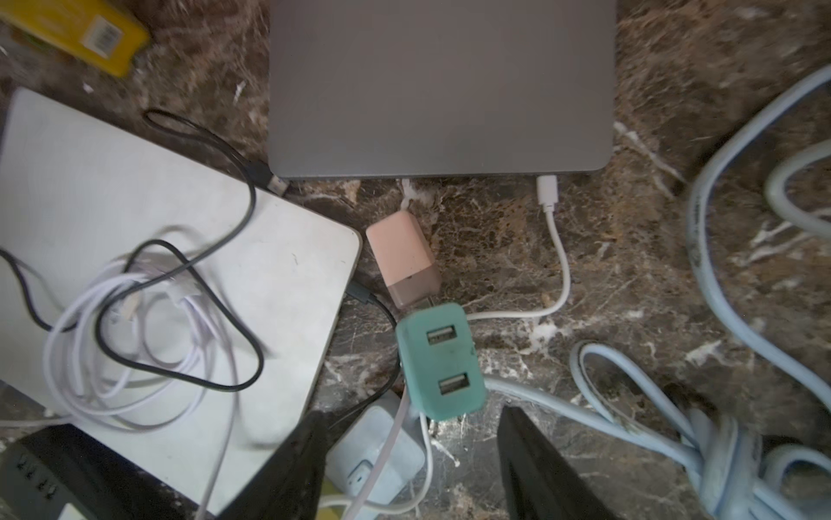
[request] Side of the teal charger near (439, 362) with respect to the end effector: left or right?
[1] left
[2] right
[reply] [2]
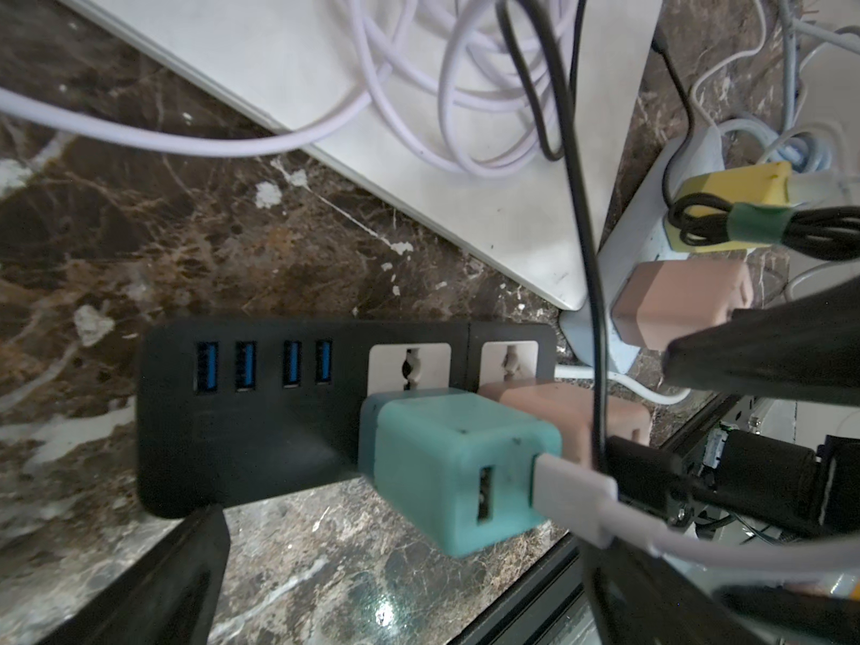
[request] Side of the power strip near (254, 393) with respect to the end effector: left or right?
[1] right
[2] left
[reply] [2]
